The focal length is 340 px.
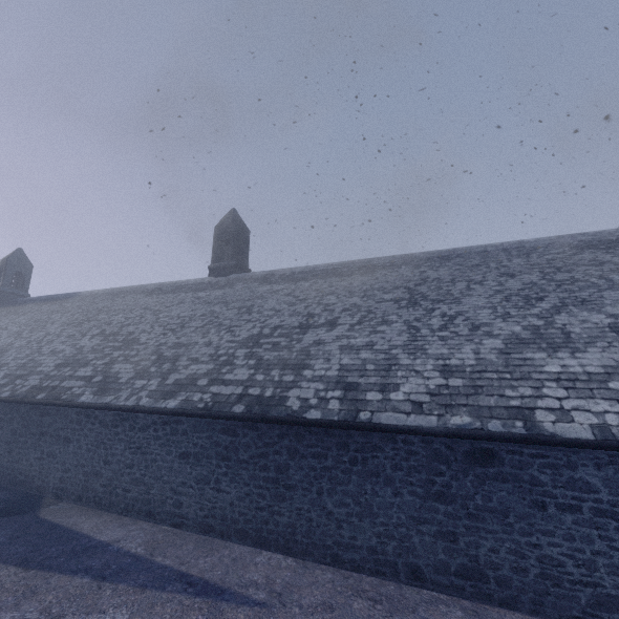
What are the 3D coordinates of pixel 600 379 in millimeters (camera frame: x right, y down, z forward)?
(5707, 1375, 6721)

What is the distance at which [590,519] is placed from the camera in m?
5.66

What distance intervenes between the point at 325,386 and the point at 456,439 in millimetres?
3094

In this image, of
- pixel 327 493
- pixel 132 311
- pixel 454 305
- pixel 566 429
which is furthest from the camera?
pixel 132 311

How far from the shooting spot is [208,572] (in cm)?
656

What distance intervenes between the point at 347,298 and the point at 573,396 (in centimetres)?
717

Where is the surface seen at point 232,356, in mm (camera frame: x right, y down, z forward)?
(-2470, 1499, 10656)

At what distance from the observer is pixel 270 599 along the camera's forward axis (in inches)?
229

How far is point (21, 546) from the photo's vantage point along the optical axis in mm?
7281

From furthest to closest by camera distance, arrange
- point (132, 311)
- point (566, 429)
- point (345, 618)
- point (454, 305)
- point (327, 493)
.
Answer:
1. point (132, 311)
2. point (454, 305)
3. point (327, 493)
4. point (566, 429)
5. point (345, 618)

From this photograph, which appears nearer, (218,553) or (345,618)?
(345,618)

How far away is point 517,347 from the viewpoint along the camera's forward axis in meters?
7.98

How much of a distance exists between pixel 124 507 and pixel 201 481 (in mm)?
2719

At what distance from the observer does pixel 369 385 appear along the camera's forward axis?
26.4 ft

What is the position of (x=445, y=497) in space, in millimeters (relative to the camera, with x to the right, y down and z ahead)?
(2584, 3597, 6460)

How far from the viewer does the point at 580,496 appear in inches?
227

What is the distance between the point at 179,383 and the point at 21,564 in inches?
190

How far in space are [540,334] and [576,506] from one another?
3793 millimetres

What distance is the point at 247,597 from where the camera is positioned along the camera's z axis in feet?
19.2

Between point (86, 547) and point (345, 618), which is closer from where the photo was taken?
point (345, 618)

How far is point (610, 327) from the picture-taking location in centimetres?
784

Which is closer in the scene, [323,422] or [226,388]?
[323,422]

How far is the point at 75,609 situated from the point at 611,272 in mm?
14360
